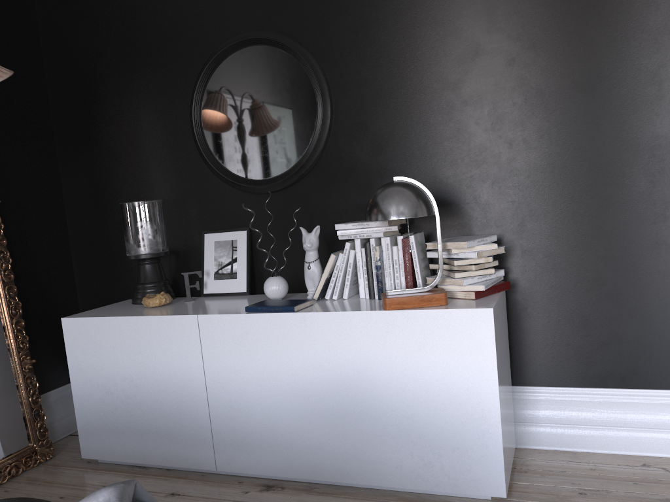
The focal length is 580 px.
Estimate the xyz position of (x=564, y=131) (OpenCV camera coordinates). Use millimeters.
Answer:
(1121, -641, 2837)

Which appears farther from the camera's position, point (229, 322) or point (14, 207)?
point (14, 207)

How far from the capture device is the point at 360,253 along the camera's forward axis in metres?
2.96

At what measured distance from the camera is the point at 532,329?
3014 millimetres

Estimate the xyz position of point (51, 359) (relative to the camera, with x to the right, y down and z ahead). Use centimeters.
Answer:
(-189, 65, 387)

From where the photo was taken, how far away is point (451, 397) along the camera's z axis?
2.54 meters

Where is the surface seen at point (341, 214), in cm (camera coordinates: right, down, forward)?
(4, -28, 331)

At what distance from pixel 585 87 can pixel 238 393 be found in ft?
7.43

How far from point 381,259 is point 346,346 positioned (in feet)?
1.61

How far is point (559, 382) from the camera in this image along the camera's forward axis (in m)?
3.00

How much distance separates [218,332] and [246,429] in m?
0.51

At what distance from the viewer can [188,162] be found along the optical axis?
3634 mm

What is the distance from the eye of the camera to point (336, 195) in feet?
10.8

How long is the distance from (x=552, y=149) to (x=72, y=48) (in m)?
3.09

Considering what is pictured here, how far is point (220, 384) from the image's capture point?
9.75ft

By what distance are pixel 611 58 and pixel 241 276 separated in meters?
2.27

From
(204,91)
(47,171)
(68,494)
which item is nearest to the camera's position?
(68,494)

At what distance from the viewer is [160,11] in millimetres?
3562

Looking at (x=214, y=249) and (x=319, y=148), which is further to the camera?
(x=214, y=249)

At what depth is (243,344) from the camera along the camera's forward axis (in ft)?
9.48

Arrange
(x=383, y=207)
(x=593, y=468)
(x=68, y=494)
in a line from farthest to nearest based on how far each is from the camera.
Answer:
(x=68, y=494) > (x=593, y=468) > (x=383, y=207)

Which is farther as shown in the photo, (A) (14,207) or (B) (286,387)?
(A) (14,207)

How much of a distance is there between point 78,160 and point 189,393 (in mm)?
1920
